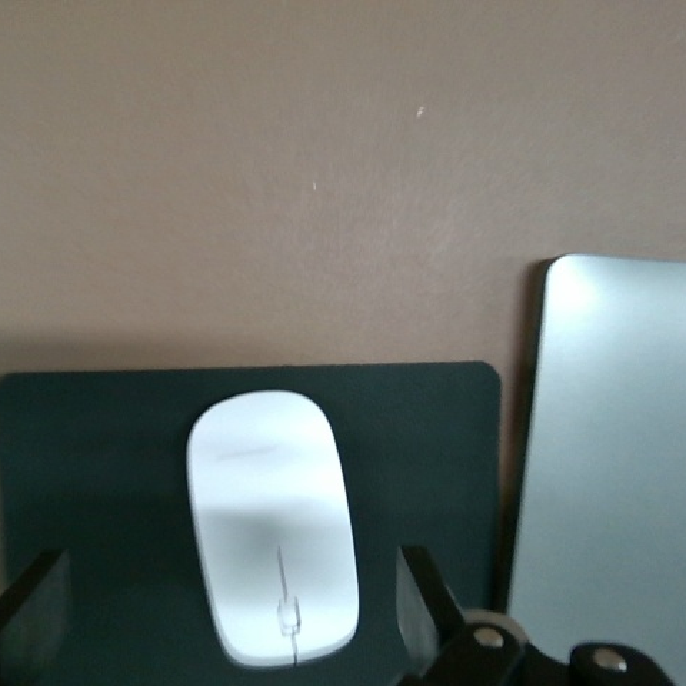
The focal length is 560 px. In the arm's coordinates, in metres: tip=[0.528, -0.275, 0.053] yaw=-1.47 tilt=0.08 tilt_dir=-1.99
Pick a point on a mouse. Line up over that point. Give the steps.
Mouse: pixel (265, 475)
Going straight down, the gripper lands at: (236, 495)
Offset right in the picture ≈ 0.012 m
Offset up in the picture ≈ 0.007 m
Picture right, in the arm's axes = (cos(yaw), sin(yaw)) = (cos(-1.47), sin(-1.47)) = (0.101, -0.995)
Picture up, in the arm's axes = (-sin(yaw), cos(yaw)) = (0.995, 0.101)
Move = offset right × picture right + offset up × picture up = 0.012 × (0.101, -0.995) + 0.007 × (0.995, 0.101) = (0.008, -0.011) m
New position = tip + move = (0.528, -0.275) + (0.008, -0.011) = (0.536, -0.286) m
Distance to move = √(0.008² + (-0.011)²) = 0.014 m
Lined up to begin with (within 0.02 m)? 0.014 < 0.02, so yes
